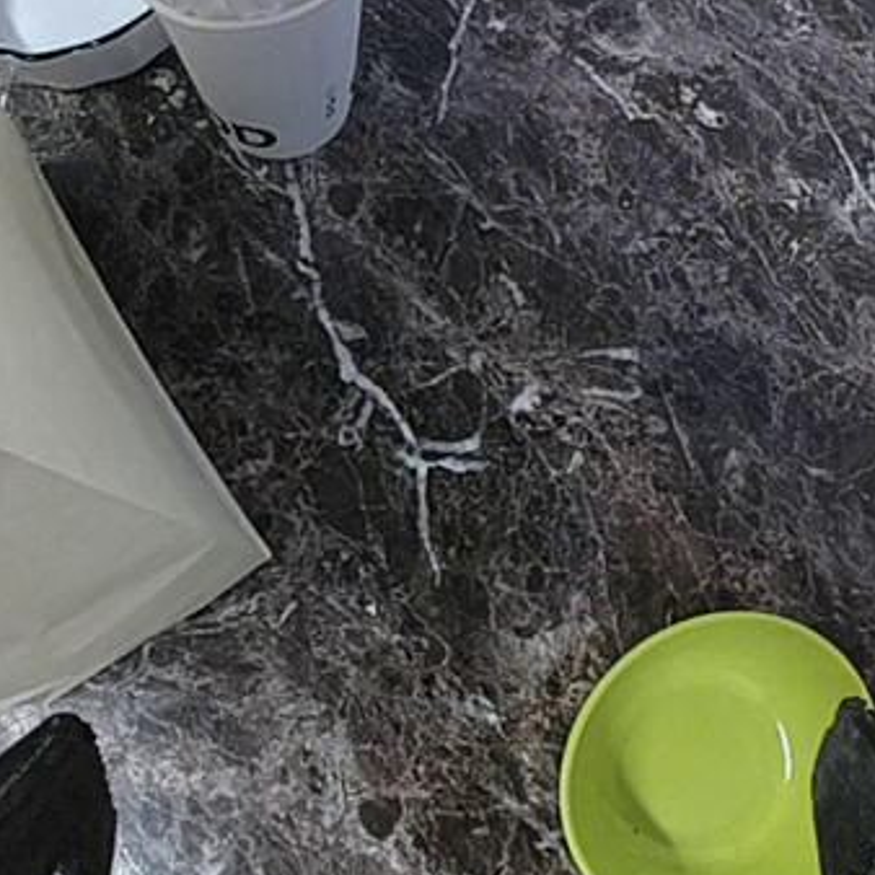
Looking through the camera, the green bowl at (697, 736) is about 12in away.
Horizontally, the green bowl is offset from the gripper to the right.
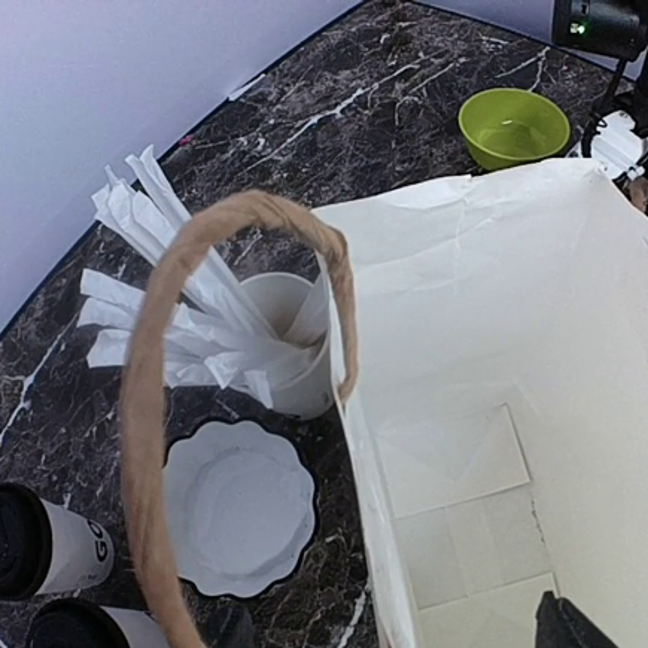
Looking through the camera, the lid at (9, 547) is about 11in away.
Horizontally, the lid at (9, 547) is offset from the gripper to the left.
